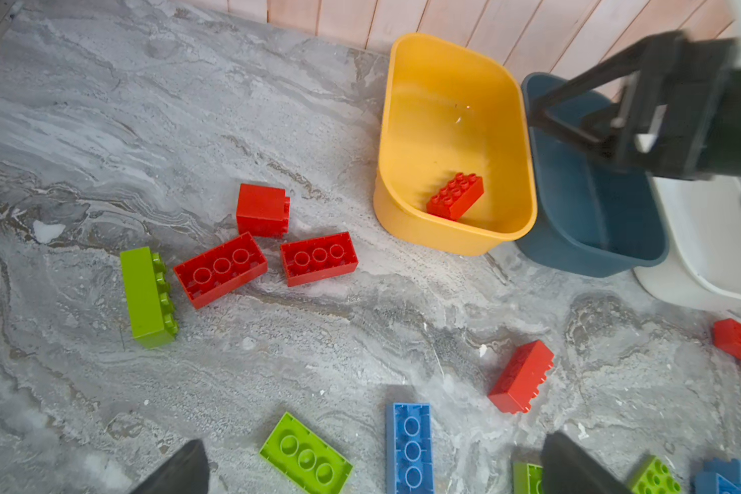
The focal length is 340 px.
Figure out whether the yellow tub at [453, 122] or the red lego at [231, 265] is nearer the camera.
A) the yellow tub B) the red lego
B
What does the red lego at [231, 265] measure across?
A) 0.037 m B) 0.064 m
A
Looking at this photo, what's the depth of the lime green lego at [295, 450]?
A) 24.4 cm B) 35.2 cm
A
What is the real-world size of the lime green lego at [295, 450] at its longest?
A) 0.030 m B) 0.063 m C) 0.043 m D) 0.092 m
B
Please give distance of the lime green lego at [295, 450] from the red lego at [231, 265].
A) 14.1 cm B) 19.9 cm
A
